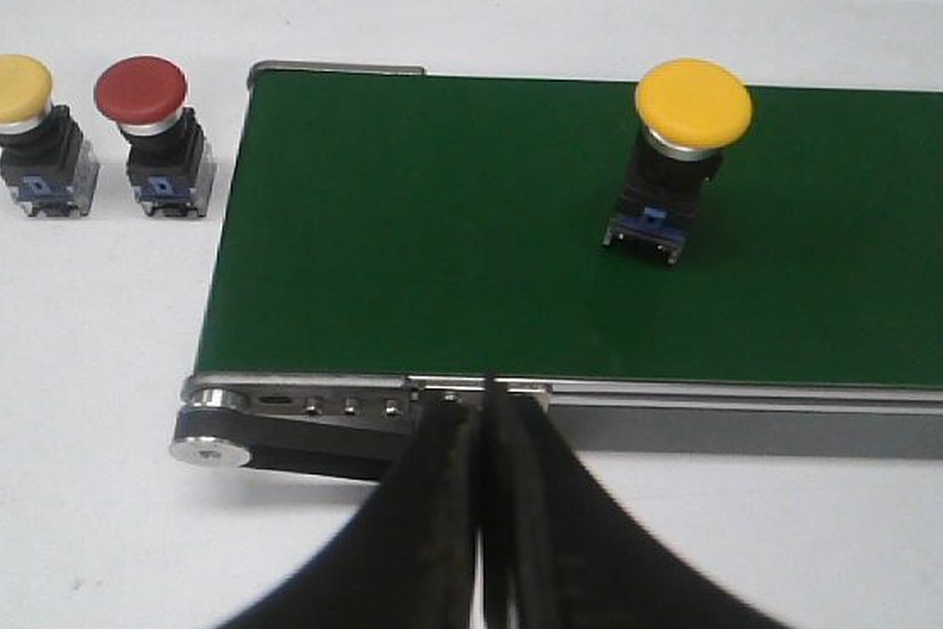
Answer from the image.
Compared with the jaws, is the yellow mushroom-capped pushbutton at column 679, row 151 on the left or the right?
right
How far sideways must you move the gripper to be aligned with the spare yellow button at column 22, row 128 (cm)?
left: 19.1
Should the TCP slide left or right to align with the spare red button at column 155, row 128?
left
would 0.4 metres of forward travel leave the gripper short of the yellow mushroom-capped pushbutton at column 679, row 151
No.
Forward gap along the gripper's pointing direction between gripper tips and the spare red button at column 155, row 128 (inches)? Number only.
10.4
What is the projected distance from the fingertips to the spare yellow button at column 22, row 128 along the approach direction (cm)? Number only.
26.5
